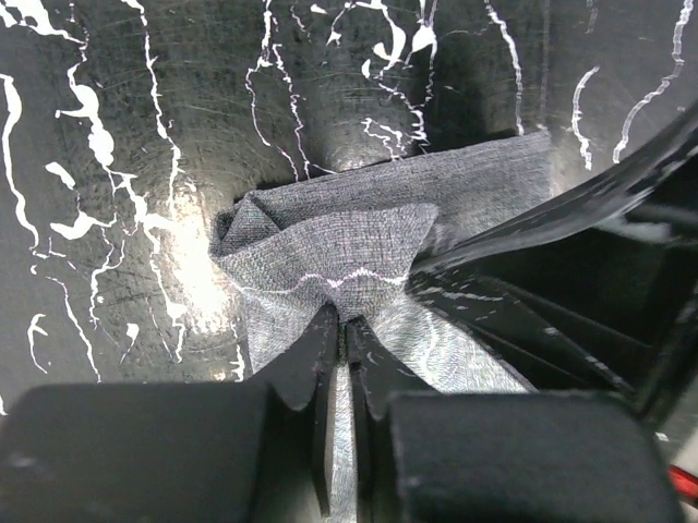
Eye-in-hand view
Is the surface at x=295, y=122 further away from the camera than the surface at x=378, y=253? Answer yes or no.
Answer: yes
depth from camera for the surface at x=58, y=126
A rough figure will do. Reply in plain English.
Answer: Seen from the camera, the surface at x=58, y=126 lies at a depth of 16cm.
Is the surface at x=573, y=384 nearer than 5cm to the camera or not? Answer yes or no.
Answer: no
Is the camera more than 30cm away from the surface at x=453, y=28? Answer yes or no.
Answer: no
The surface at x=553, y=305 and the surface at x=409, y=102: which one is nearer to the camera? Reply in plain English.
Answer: Between the surface at x=553, y=305 and the surface at x=409, y=102, the one that comes first in depth is the surface at x=553, y=305.
